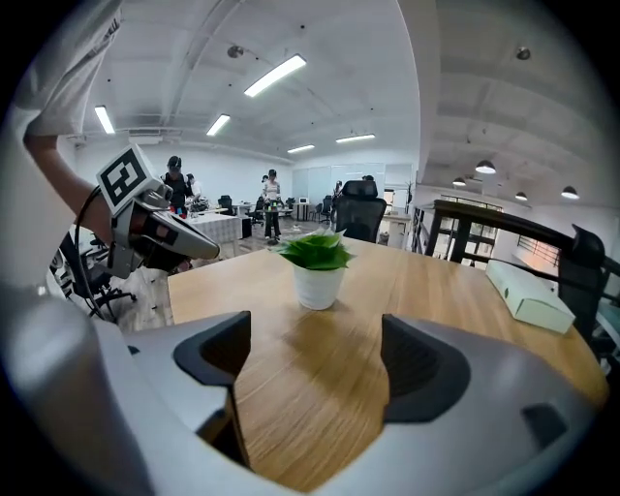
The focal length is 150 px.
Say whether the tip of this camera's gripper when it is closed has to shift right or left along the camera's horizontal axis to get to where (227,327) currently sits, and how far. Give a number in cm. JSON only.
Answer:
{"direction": "left", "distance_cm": 3.7}

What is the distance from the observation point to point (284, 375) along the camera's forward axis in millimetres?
146

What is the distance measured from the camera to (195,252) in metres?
0.17

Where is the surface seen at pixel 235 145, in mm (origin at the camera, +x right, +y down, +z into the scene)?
(-2852, -3606, 4327)

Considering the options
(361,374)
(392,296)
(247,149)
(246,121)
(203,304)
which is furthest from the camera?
(247,149)

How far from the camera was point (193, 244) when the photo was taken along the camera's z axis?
160 millimetres

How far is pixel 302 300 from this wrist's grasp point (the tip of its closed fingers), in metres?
0.18

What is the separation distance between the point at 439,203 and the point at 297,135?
20.493ft

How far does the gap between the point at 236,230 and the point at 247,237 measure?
2084 millimetres

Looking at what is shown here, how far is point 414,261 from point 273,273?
0.53 m

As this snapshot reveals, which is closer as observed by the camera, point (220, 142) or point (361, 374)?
point (361, 374)

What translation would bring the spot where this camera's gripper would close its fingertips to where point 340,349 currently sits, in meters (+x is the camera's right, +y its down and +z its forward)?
(0.046, 0.104, 0.082)

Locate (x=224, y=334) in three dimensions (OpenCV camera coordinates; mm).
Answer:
(-44, 44, 58)

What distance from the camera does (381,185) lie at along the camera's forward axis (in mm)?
4778

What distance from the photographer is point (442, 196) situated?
5.16 metres

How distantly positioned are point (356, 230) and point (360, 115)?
14.277 feet

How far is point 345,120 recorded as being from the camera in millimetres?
3826

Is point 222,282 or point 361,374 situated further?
point 222,282

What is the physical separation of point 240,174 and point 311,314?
20.899 ft

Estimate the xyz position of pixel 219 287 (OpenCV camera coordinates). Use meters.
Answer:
(-0.236, 0.107, 0.318)

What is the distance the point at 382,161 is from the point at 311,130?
9.365 feet

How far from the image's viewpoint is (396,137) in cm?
400.1

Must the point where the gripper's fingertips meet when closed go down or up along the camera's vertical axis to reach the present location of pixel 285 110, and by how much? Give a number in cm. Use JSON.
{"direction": "up", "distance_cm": 407.4}

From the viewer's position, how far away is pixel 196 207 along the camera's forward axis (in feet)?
8.97

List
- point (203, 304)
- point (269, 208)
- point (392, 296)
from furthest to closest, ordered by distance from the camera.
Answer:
1. point (269, 208)
2. point (392, 296)
3. point (203, 304)

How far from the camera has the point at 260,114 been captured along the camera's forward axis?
11.462 ft

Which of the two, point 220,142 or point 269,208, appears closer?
point 269,208
